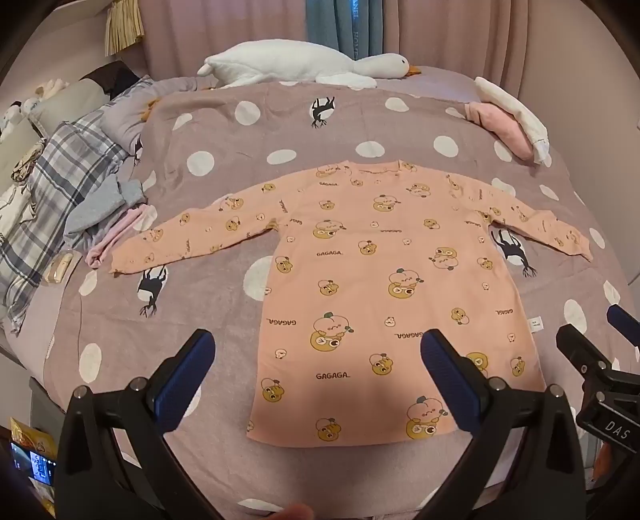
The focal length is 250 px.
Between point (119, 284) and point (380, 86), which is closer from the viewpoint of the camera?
point (119, 284)

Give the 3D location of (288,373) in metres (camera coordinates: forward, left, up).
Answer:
(0.236, 0.033, -0.117)

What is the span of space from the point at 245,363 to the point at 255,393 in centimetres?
3.8

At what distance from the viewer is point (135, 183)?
445mm

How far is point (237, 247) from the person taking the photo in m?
0.358

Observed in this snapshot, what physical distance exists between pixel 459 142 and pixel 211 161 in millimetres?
608

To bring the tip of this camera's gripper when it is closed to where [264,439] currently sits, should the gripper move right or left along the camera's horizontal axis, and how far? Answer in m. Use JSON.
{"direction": "left", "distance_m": 0.055}

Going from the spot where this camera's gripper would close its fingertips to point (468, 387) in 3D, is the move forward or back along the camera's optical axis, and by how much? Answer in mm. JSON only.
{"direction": "back", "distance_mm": 67}

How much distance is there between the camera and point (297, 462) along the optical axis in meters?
0.177

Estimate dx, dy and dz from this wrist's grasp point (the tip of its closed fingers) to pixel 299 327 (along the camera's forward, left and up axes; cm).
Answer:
(13.9, 2.3, -3.9)

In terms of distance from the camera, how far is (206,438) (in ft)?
0.620

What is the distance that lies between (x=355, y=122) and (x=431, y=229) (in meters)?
0.348

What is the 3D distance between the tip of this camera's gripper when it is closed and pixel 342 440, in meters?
0.151

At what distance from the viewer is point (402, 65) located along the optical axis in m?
0.734

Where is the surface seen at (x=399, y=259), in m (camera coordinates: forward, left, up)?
(0.322, -0.107, 0.003)

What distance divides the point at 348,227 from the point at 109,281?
0.438 metres

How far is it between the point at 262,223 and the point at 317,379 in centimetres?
24.9

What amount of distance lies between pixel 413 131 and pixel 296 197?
353mm

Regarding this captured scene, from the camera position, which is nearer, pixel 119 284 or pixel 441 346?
pixel 441 346

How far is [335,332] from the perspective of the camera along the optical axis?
0.866ft

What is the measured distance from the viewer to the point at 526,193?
15.94 inches

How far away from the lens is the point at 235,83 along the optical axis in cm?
53.5

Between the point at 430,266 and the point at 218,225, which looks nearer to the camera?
the point at 430,266

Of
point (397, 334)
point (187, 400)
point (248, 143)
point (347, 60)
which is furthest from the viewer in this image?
point (347, 60)

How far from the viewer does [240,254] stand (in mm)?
347

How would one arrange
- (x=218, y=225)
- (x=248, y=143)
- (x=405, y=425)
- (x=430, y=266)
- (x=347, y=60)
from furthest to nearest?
1. (x=347, y=60)
2. (x=248, y=143)
3. (x=218, y=225)
4. (x=430, y=266)
5. (x=405, y=425)

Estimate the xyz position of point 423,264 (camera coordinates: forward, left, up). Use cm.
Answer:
(31.4, -14.0, -0.4)
